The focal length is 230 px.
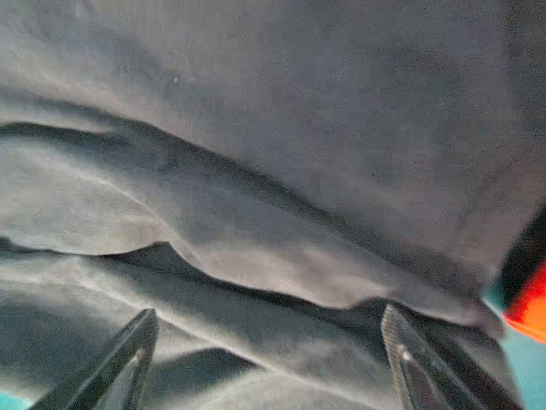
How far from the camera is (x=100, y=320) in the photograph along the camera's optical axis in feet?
0.406

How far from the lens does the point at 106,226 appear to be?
10.5 centimetres

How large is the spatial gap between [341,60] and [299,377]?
0.414 ft

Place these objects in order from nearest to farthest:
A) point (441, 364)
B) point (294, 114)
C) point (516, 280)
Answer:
point (441, 364) < point (294, 114) < point (516, 280)

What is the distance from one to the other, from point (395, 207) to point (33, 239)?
17.5 centimetres

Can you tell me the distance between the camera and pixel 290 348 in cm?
10.6

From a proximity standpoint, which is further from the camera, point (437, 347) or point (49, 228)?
point (49, 228)

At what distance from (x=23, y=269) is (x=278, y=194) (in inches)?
5.27

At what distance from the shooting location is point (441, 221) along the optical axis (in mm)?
109

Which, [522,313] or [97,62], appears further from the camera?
[522,313]

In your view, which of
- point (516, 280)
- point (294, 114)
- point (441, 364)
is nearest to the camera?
point (441, 364)

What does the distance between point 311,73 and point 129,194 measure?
0.287 ft

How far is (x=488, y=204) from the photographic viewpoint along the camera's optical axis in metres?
0.104

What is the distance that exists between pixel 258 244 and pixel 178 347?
77mm

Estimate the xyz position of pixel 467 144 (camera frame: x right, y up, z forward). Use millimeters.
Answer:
(79, 23, 97)

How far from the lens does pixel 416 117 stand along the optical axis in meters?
0.094

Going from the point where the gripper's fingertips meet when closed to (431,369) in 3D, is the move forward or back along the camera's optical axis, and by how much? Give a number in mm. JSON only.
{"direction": "back", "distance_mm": 22}

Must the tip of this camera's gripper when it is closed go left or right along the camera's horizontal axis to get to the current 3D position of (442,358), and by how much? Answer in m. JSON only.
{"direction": "right", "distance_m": 0.056}

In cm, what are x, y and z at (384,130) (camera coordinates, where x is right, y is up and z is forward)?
(4.6, 2.9, 9.7)

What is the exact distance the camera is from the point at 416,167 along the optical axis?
10.1cm

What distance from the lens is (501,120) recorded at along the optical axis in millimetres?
92

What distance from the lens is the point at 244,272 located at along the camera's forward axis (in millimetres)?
103

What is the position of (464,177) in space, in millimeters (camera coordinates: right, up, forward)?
(81, 11, 102)

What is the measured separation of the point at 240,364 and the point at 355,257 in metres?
0.078

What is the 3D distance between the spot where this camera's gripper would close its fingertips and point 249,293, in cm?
1.9

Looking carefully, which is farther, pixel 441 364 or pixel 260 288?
pixel 260 288

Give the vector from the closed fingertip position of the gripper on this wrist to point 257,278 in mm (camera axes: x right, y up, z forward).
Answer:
(-1, 15, 8)
